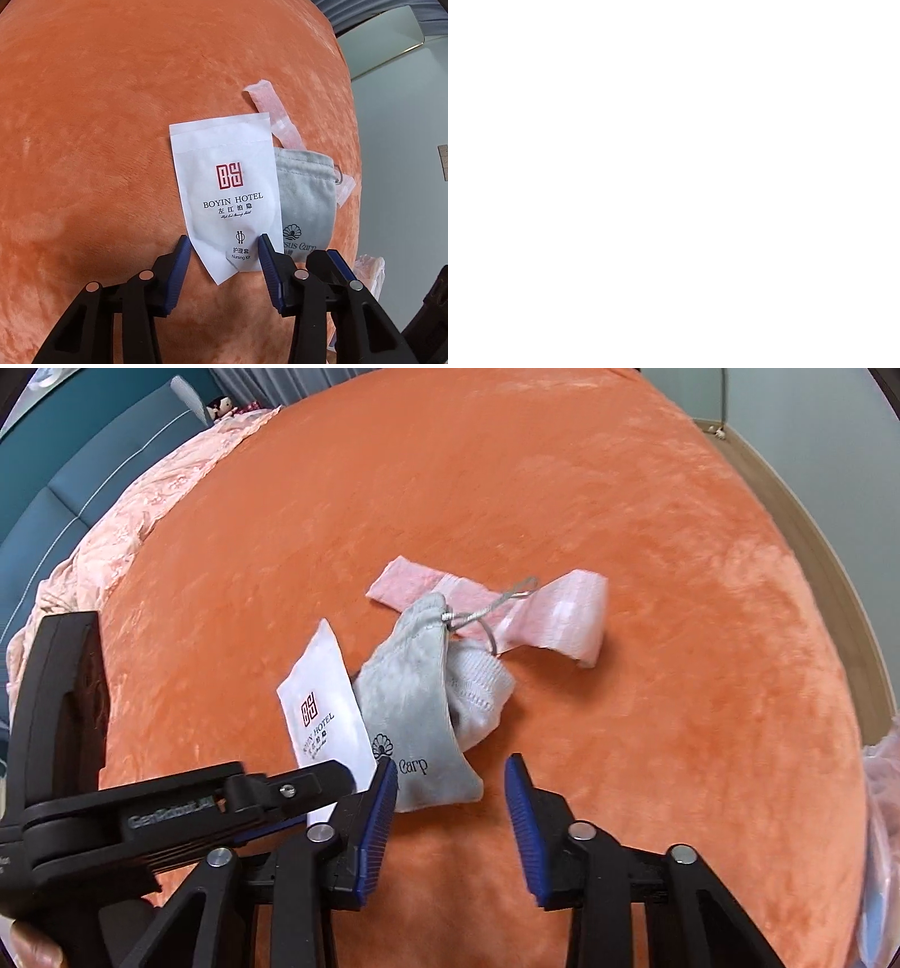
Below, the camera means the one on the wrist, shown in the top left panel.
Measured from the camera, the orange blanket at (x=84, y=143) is 9 centimetres away.
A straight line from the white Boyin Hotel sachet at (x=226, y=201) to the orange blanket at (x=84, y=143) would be 10 centimetres long.
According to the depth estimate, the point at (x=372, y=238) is 86 centimetres from the camera.
